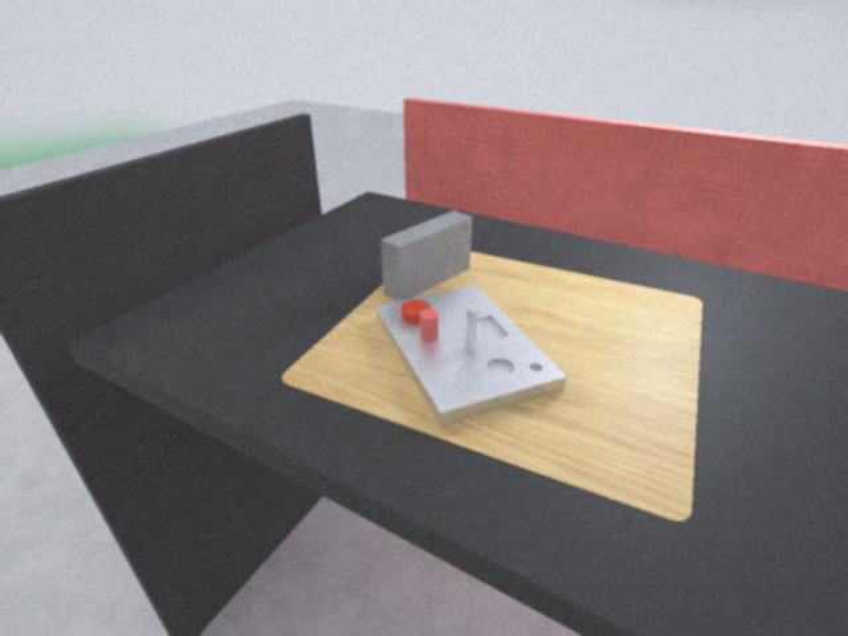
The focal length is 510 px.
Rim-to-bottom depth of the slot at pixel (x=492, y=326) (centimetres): 0.4
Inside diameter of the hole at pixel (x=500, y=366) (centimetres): 2.7
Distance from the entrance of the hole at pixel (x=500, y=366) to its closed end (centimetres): 0.4
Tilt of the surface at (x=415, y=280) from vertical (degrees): 0
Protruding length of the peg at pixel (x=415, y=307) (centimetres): 1.1
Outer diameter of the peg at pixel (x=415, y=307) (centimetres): 3.4
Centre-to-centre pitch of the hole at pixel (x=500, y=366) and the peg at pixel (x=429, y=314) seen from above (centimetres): 8.5
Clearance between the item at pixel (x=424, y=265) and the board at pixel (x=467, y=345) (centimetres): 1.9
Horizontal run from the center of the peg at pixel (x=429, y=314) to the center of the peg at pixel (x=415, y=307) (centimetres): 4.3
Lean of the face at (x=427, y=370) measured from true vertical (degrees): 90
